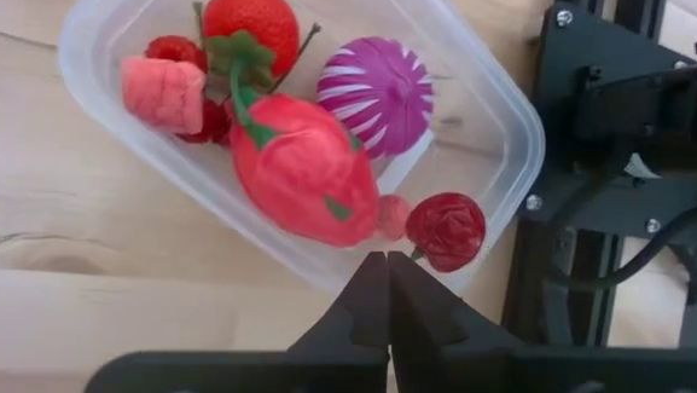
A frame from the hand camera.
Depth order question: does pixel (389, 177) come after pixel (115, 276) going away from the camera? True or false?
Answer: true
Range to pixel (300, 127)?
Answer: 5.6 inches
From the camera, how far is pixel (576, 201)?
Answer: 9.0 inches
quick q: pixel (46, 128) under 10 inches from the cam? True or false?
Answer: true
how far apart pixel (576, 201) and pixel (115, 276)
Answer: 9.7 inches
